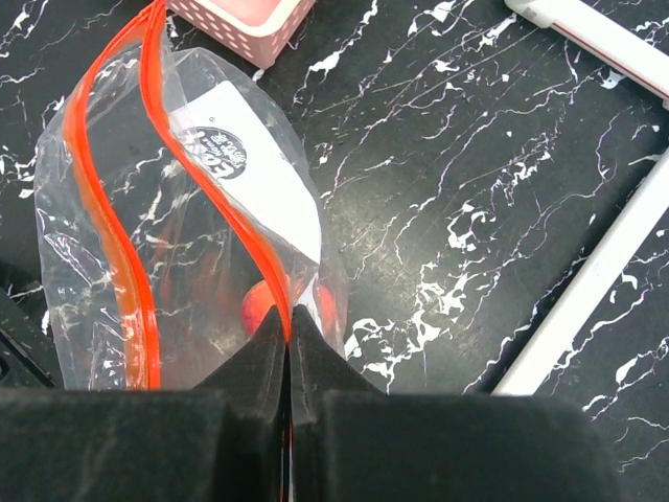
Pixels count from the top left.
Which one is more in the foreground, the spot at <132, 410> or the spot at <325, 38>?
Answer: The spot at <132, 410>
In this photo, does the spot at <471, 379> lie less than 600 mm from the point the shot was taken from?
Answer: Yes
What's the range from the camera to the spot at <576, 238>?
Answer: 411 mm
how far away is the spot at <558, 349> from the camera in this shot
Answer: 382 mm
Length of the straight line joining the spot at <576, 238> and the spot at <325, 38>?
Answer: 279 mm
